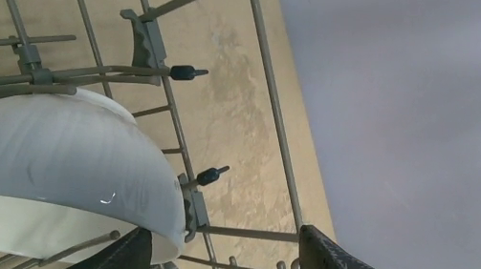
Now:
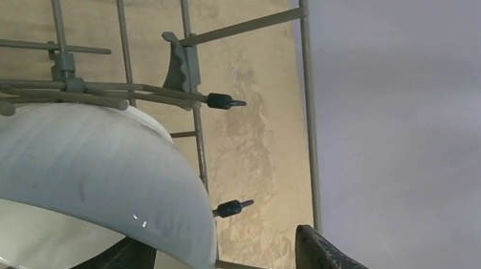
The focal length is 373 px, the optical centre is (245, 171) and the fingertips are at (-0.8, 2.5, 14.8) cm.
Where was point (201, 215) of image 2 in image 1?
[160, 185]
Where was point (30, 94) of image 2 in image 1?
out of view
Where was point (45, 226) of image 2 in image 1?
[35, 211]
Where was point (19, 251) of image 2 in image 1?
[14, 238]
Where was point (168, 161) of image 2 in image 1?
[118, 139]
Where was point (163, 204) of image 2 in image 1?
[116, 180]
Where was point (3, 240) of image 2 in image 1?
out of view
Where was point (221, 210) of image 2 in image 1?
[200, 179]
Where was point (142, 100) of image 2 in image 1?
[112, 82]
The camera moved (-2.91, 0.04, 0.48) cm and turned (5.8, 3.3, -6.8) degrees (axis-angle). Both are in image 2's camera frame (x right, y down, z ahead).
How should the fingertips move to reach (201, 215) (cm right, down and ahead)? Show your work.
Same point in image 1: (160, 185)
Lens distortion: small
Without the rotation = (160, 185) rotated by (-5.8, -3.3, 6.8) degrees = (133, 212)
Disparity in x = 133 - 201 = -68 px
Pixels from centre = 133 - 245 = -112 px
Depth = (focal length × move right - pixels from centre × move ahead) / disparity = (373 × (-2.91) - (-112) × 0.48) / (-68) = (-1085.43 - (-53.76)) / (-68) = -1031.67 / (-68) = 15.2 cm
Right of the camera = (x - centre x) × depth / focal length = (201 - 245) × 15.2 / 373 = -1.8 cm
Down from the camera = (y - centre y) × depth / focal length = (215 - 171) × 15.2 / 373 = 1.8 cm
From the fingertips = (right, down, depth) - fingertips = (-1.8, 1.8, 15.2) - (-0.8, 2.5, 14.8) = (-1.0, -0.7, 0.4) cm
Between the fingers? maybe
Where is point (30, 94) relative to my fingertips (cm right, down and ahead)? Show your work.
Same point in image 1: out of view, so can't triangulate
Depth ≈ 20.9 cm
Right of the camera ≈ -12.2 cm
Down from the camera ≈ -4.3 cm
From the fingertips = (right, down, depth) - fingertips = (-12.2, -4.3, 20.9) - (-0.8, 2.5, 14.8) = (-11.4, -6.8, 6.1) cm
Between the fingers? no
